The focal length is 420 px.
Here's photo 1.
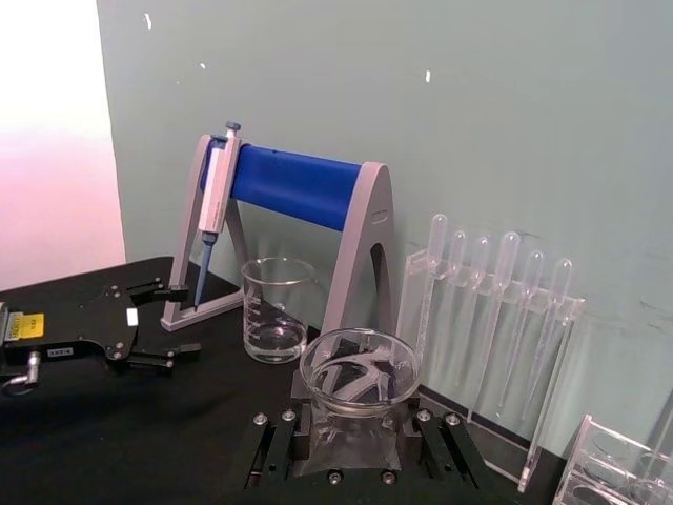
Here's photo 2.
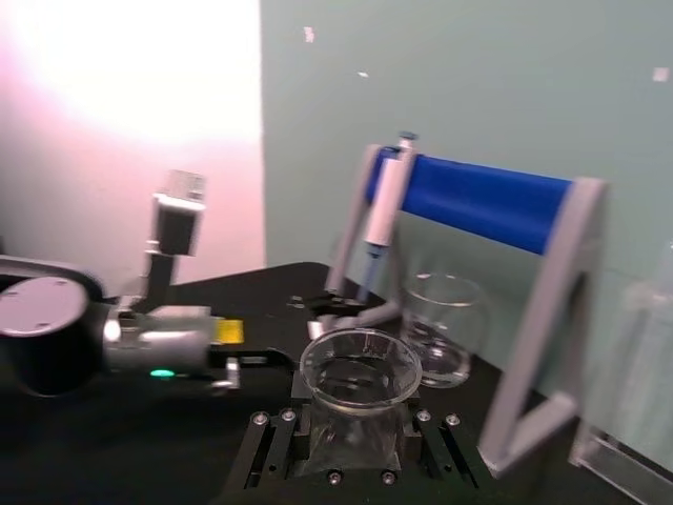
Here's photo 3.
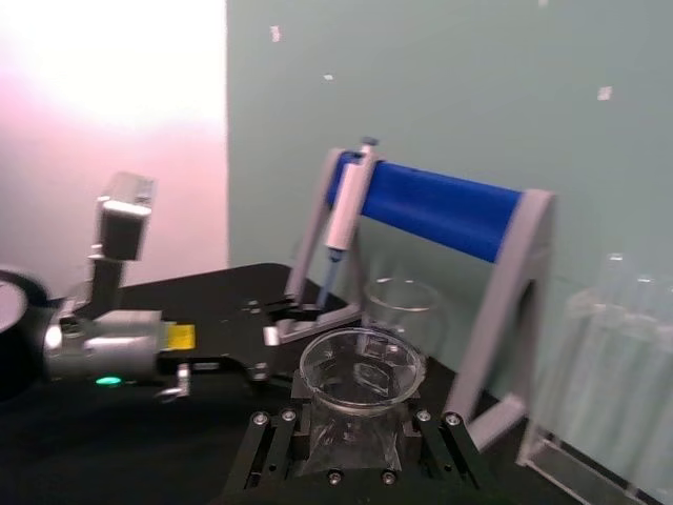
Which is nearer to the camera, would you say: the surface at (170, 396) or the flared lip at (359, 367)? flared lip at (359, 367)
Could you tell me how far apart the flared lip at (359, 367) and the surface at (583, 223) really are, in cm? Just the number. 34.2
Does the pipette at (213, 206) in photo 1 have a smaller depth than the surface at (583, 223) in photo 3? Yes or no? No
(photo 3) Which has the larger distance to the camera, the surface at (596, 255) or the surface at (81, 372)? surface at (596, 255)
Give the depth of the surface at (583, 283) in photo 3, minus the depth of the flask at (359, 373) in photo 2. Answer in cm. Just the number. 24.6
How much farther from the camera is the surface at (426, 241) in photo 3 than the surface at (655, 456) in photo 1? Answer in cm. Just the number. 21.6
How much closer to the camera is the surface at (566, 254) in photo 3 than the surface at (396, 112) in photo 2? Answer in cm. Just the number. 21.0
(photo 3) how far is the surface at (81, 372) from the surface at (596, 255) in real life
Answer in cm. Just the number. 46.6
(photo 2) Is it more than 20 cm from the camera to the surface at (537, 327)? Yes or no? Yes
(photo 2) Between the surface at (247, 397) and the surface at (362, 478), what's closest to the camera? surface at (362, 478)
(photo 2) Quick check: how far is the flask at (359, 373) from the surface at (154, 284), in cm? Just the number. 18.1
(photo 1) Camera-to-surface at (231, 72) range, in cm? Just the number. 64.1
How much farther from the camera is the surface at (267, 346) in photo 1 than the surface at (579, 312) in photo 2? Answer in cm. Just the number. 12.7
